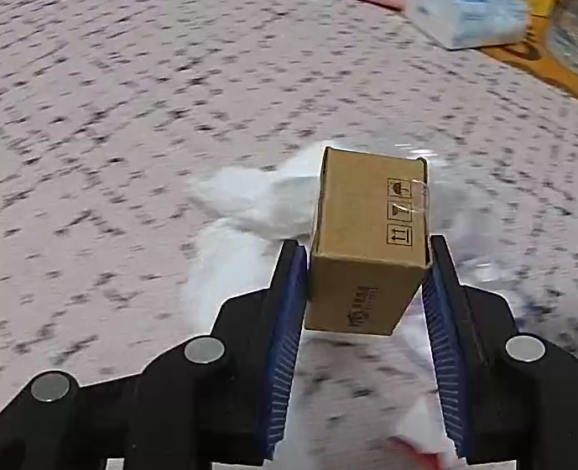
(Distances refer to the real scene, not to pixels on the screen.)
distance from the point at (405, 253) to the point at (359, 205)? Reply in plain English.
About 16 mm apart.
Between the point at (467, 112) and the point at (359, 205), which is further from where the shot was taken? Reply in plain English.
The farther one is the point at (467, 112).
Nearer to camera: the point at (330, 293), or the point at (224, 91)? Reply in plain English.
I'd say the point at (330, 293).
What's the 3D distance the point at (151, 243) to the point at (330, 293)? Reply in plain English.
Looks like 189 mm.
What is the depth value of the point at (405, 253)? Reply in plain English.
About 110 mm from the camera.
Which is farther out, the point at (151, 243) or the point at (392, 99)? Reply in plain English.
It's the point at (392, 99).
